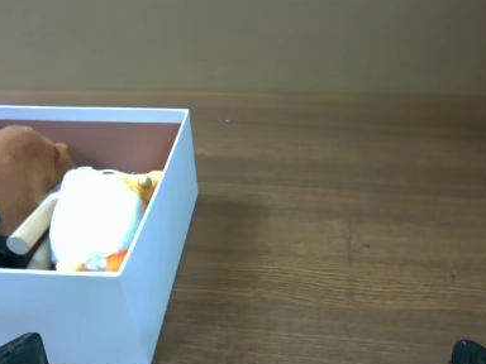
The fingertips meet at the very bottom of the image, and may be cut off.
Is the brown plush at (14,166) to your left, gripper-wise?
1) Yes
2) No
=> 1) Yes
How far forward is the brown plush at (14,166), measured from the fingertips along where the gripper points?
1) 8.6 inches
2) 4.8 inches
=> 1) 8.6 inches
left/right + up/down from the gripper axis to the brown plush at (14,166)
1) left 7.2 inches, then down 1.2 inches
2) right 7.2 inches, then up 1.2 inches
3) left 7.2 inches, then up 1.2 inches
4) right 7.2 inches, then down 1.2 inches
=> 1) left 7.2 inches, then down 1.2 inches
